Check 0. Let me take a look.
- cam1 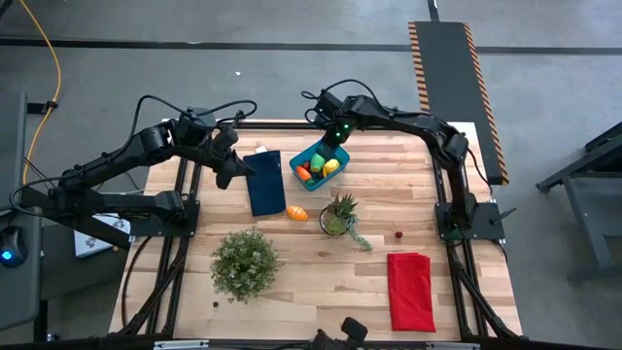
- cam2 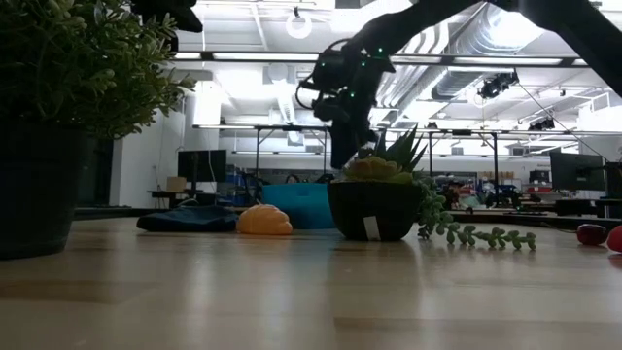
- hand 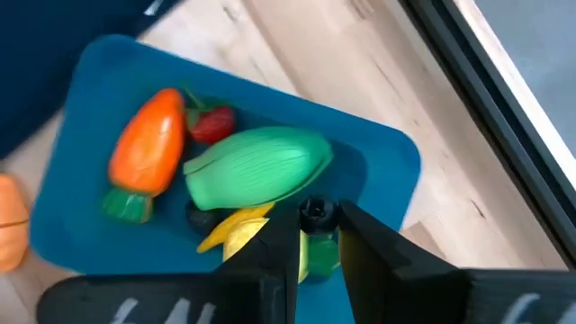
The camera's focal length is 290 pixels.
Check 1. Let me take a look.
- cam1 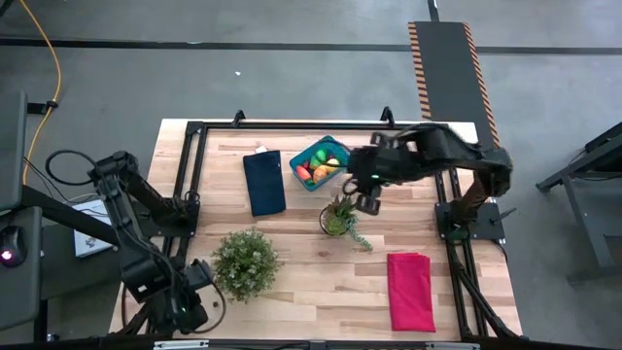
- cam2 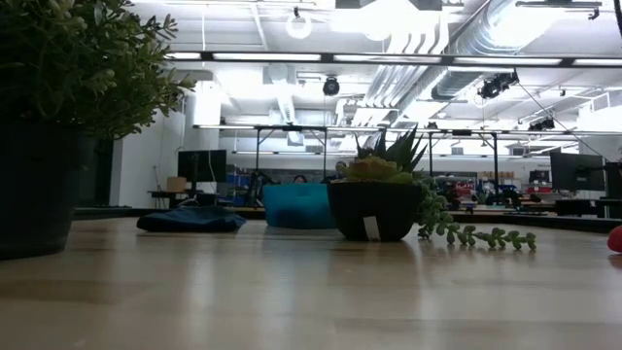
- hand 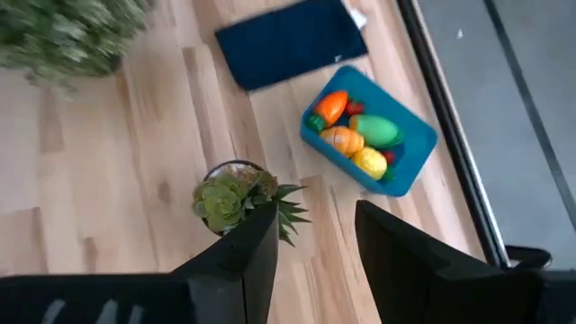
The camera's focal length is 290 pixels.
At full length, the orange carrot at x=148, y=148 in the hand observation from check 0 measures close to 3.6 in.
